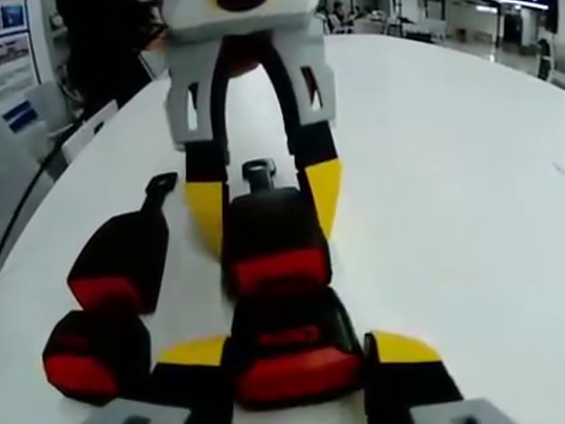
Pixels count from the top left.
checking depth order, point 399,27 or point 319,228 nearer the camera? point 319,228
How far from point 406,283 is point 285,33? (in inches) 6.0
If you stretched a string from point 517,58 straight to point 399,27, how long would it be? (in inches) 88.6
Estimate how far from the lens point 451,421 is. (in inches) 1.9
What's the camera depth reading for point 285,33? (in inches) 5.6
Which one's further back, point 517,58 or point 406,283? point 517,58
